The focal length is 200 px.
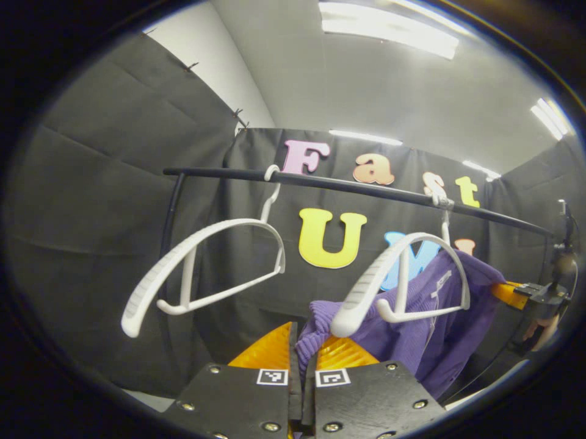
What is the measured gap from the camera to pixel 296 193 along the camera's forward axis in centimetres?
97.0

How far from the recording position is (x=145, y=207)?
0.617m

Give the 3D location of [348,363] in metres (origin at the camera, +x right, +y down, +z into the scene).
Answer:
(0.028, 0.085, 0.071)

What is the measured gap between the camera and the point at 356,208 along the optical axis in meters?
0.921

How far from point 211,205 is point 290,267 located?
543 millimetres

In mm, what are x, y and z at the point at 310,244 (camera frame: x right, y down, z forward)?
(78, 126, 865)

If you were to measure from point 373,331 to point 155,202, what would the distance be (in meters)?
0.857

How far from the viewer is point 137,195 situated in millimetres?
574

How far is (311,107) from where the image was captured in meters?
2.166

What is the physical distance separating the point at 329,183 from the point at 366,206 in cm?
72.6

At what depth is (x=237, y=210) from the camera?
2.977 ft

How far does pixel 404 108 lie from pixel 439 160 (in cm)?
159.0

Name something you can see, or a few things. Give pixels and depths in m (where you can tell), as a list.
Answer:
- pale grey ceiling (372, 91): 1.698 m
- white wall (212, 67)

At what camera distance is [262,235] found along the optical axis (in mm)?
887

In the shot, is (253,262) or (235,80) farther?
(235,80)

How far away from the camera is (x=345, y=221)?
0.890 metres

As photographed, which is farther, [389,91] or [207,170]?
[389,91]

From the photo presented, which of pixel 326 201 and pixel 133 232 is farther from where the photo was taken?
pixel 326 201
